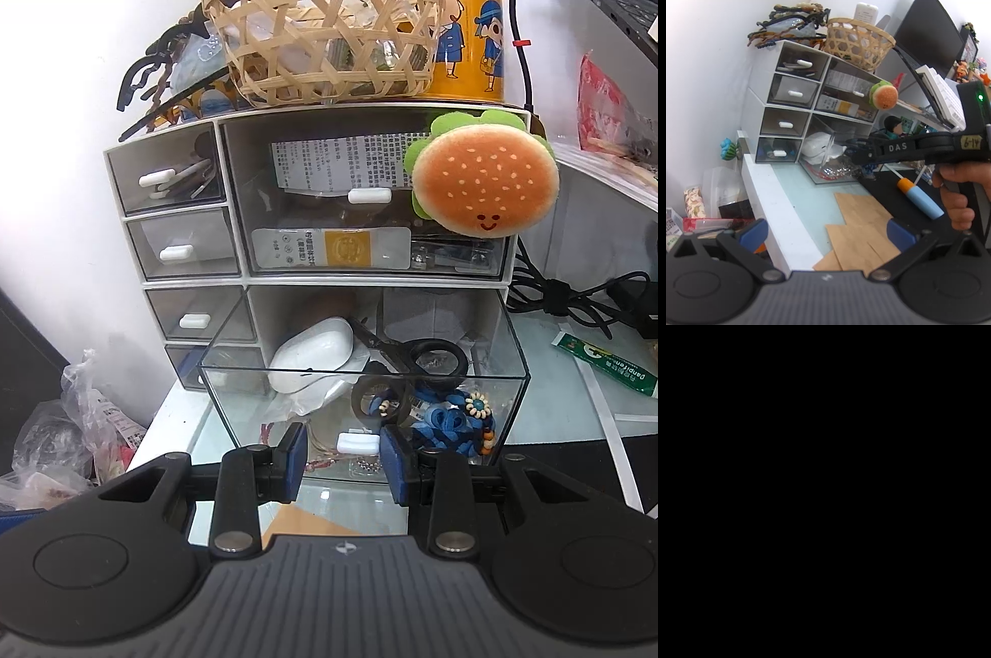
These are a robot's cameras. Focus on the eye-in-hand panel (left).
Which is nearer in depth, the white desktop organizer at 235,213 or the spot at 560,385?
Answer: the white desktop organizer at 235,213
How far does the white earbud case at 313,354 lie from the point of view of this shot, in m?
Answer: 0.222 m
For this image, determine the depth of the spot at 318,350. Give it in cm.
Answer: 22.2 cm
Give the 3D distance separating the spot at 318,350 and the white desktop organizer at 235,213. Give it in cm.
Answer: 9.2 cm
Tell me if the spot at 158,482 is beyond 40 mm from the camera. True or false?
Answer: true
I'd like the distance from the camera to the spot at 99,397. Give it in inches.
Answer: 17.0 in
